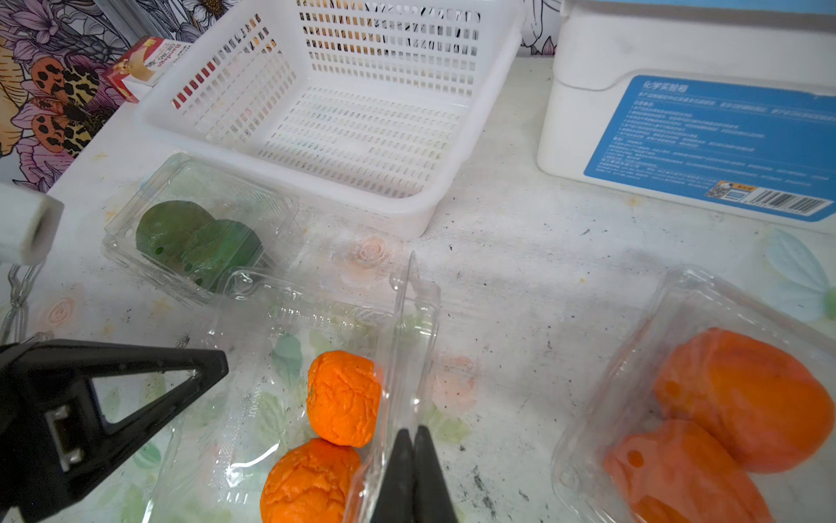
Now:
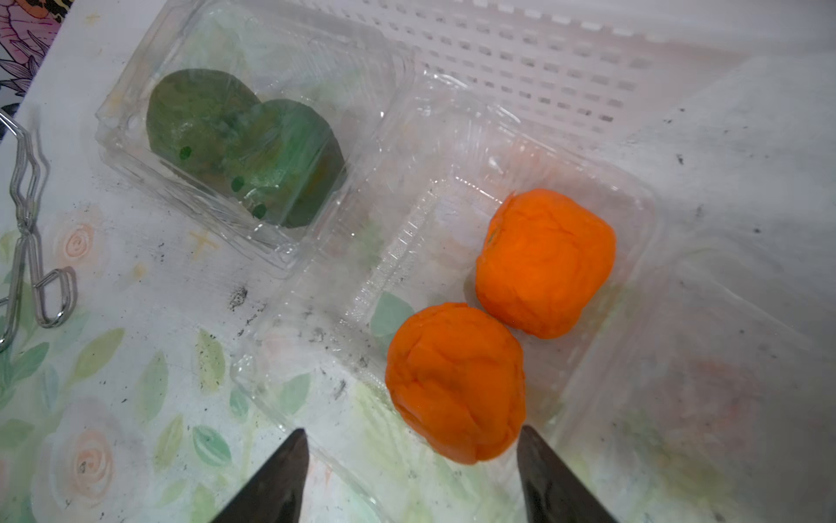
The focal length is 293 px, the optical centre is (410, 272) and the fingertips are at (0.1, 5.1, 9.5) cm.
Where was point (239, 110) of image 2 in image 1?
[198, 225]
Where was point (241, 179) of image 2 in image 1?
[191, 264]
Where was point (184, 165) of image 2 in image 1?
[157, 257]
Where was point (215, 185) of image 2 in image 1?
[175, 268]
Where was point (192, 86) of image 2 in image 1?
[170, 211]
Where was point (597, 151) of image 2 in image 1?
[410, 243]
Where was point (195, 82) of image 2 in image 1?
[172, 209]
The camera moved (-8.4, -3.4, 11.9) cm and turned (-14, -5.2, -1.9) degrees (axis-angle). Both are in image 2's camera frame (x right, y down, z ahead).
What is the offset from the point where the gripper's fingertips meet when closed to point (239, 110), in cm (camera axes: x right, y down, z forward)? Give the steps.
Same point in image 1: (198, 225)
Lens distortion: small, but non-square pixels can throw off triangulation
Depth ≈ 17.2 cm
Right of the camera ≈ -10.0 cm
Down from the camera ≈ -8.8 cm
Offset = (right, down, depth) − fingertips = (-10.0, -8.8, 17.2) − (0.1, 5.1, 9.5) = (-10.1, -13.9, 7.7) cm
Would the fingertips close on that exact spot? no
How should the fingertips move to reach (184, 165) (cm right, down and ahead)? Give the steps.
Same point in image 1: (157, 257)
Lens distortion: small, but non-square pixels can throw off triangulation
Depth ≈ 16.7 cm
Right of the camera ≈ -12.9 cm
Down from the camera ≈ -5.7 cm
Offset = (right, down, depth) − fingertips = (-12.9, -5.7, 16.7) − (0.1, 5.1, 9.5) = (-13.0, -10.8, 7.2) cm
Would the fingertips close on that exact spot? no
